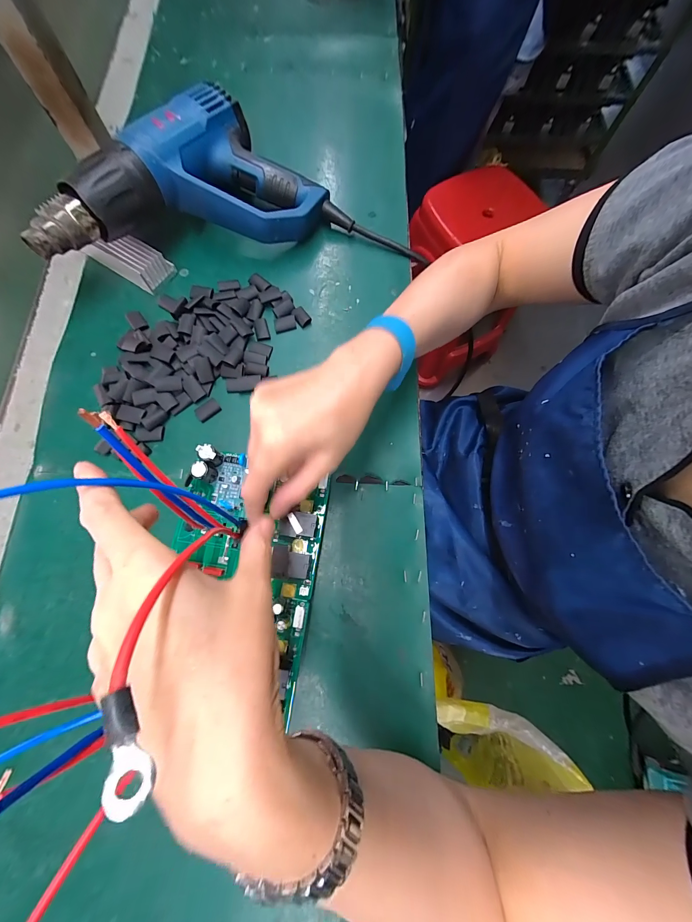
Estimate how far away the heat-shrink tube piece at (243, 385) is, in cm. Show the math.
Edge pixels: (225, 383), (261, 379)
True span ~ 3.8 cm
Span in the image = sqrt((261 - 225)**2 + (383 - 379)**2) = 36 px
Focal length ~ 310 px
Depth = focal length * true span / span in the image = 310 * 3.8 / 36 = 32.7 cm
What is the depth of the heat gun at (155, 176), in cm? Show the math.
Edge pixels: (36, 209), (328, 192)
True span ~ 32.7 cm
Span in the image = sqrt((328 - 36)**2 + (209 - 192)**2) = 292 px
Depth = focal length * true span / span in the image = 310 * 32.7 / 292 = 34.7 cm
